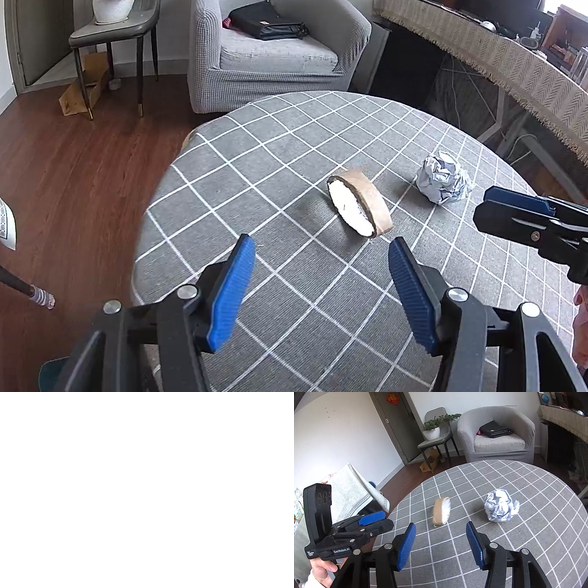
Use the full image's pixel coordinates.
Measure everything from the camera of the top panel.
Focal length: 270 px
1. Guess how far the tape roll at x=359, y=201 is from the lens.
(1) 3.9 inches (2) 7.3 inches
(2)
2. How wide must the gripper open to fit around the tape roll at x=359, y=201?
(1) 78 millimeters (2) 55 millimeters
(2)
